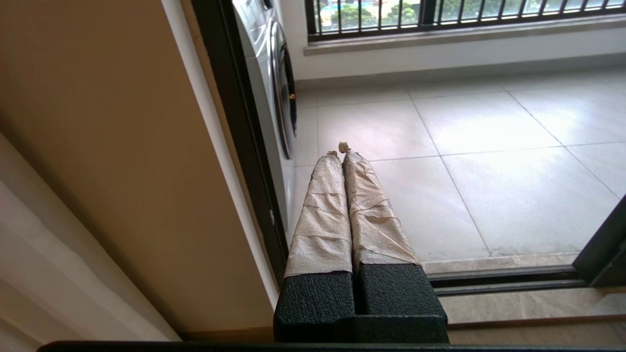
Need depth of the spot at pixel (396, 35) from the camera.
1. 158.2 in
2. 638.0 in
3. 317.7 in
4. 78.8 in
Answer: 4.
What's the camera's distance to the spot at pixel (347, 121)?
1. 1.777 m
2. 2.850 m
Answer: 1.
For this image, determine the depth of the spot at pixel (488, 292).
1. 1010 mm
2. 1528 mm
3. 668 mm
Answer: 1.
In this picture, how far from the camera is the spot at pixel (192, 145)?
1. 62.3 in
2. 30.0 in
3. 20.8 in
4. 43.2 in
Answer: 3.
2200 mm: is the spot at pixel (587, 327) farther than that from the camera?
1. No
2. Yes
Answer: 1.
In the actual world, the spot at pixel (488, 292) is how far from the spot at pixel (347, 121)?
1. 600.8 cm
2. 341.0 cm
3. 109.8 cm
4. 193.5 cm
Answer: 3.
